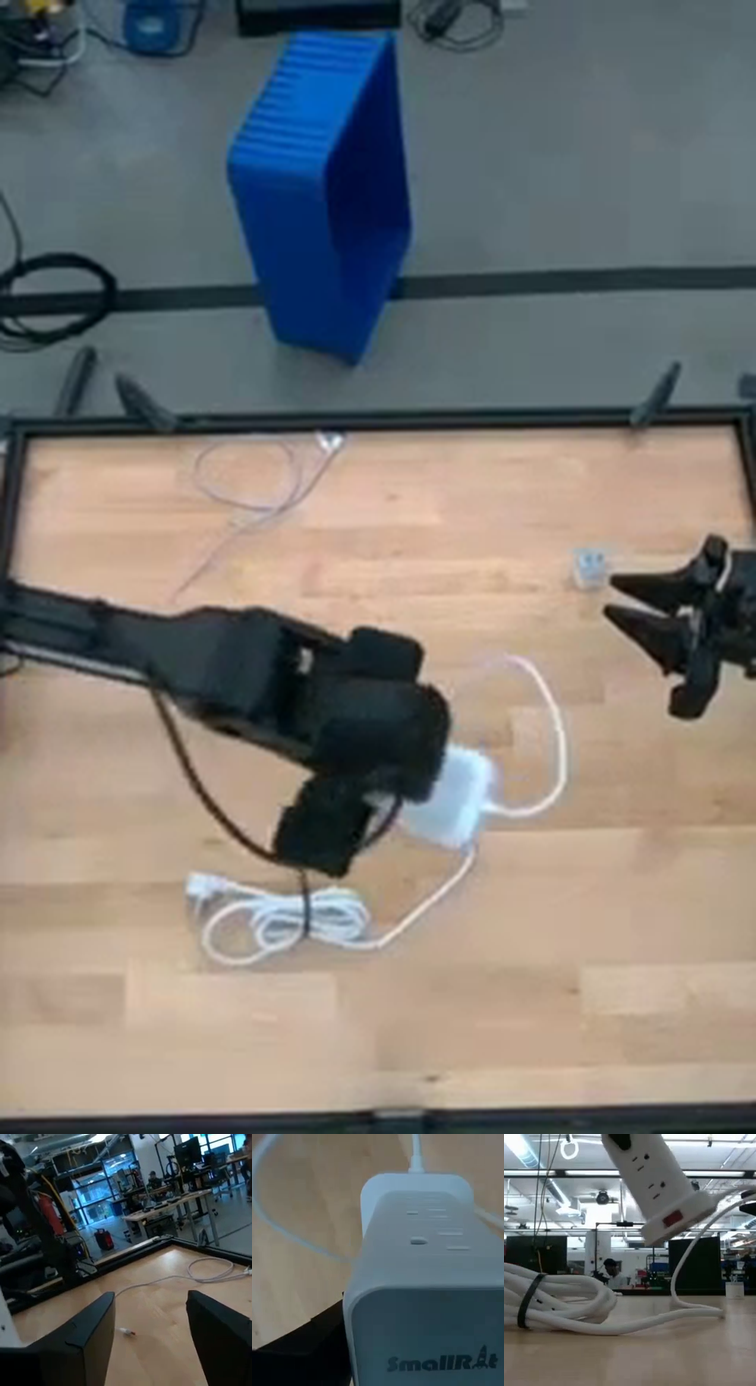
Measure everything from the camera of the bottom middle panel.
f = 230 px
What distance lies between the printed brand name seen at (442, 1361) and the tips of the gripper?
The printed brand name seen at (442, 1361) lies roughly 4.2 cm from the fingertips.
